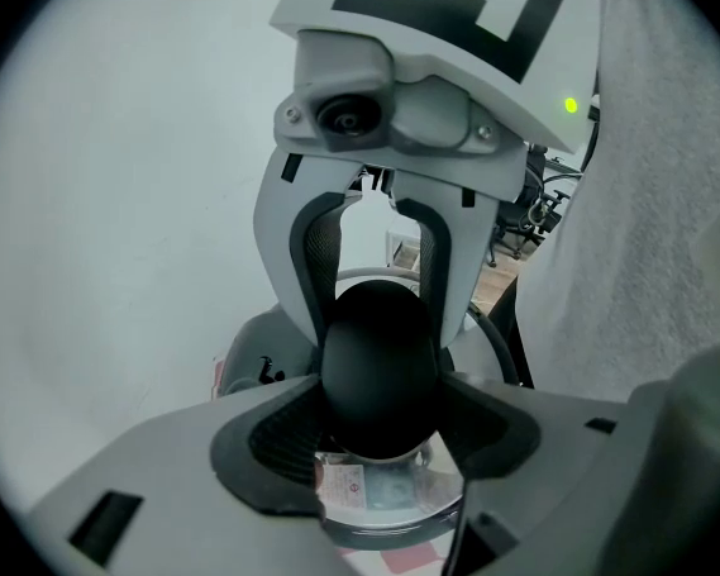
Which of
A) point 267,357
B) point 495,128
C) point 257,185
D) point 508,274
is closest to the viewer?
point 495,128

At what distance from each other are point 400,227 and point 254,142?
112.1 centimetres

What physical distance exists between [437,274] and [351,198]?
0.065m

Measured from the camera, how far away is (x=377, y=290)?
0.353 ft

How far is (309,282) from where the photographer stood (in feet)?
0.365

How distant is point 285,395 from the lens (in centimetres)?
6.3

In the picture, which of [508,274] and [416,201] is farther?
[508,274]

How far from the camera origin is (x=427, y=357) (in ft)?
0.280

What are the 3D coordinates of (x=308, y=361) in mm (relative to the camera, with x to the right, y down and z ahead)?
(-38, 53, 132)

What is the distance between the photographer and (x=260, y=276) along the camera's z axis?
0.498 m

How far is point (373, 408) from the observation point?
7.5cm

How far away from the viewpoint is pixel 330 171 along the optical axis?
8.5 centimetres

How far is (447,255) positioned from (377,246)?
1.194 metres

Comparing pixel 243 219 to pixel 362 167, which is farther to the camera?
pixel 243 219

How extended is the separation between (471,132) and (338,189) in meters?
0.066

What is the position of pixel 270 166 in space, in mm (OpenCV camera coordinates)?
(-50, -65, 89)

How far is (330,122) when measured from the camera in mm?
60

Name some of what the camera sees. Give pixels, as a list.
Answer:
- steel lid [392, 498]
